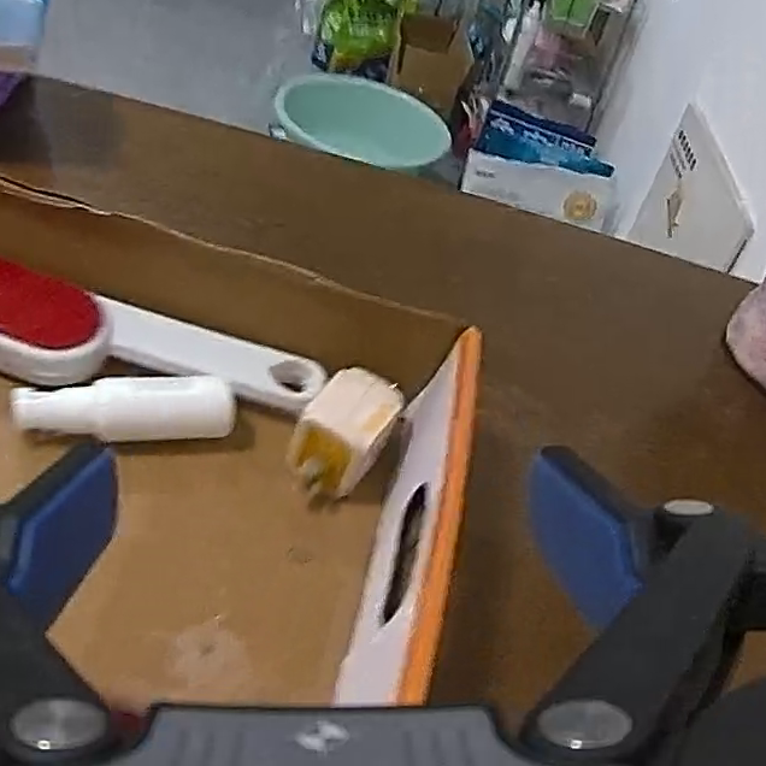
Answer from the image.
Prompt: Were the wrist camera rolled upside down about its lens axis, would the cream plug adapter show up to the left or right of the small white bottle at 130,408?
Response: left

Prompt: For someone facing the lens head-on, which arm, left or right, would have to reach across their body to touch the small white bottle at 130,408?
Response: left

